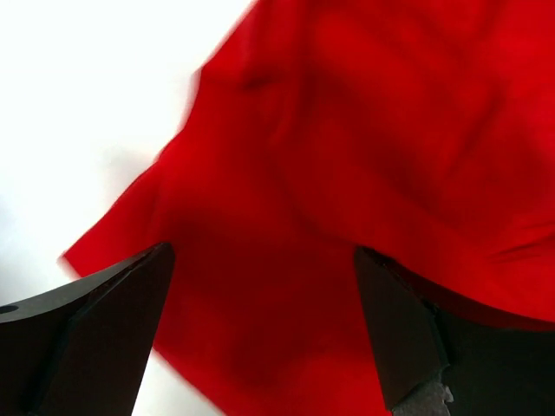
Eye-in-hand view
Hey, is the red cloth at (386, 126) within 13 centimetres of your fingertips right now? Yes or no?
yes
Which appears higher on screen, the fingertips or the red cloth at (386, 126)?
the red cloth at (386, 126)
